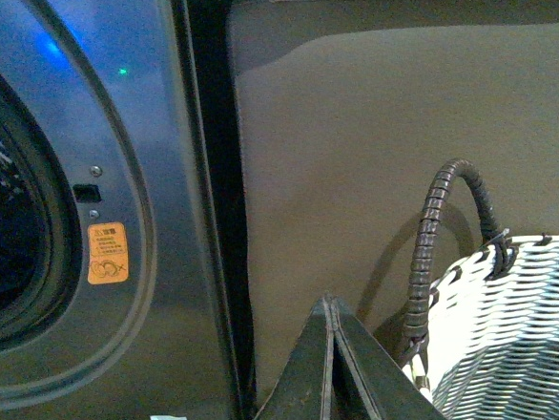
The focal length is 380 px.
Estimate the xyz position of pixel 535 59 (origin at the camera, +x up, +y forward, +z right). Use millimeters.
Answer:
(104, 260, 178)

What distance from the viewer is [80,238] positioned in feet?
1.086

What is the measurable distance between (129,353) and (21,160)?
0.212 m

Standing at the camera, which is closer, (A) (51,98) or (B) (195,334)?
(A) (51,98)

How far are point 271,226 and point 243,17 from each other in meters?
0.164

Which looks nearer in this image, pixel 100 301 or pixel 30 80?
pixel 30 80

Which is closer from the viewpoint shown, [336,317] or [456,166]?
[336,317]

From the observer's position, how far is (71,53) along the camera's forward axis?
0.252m

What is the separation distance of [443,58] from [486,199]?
10.5 centimetres

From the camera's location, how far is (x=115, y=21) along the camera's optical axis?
0.240 m

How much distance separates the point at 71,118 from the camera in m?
0.275

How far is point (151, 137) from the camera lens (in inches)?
10.93

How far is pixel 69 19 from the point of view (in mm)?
241

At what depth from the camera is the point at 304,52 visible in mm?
266

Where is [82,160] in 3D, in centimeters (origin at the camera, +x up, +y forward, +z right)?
(3.7, 29.1, -15.0)

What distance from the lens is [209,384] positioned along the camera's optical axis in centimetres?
40.5

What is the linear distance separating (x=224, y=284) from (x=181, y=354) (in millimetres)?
94

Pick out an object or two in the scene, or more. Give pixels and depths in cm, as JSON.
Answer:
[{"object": "washing machine", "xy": [115, 159], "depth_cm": 28.9}, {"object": "white woven basket", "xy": [515, 339], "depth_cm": 36.8}]
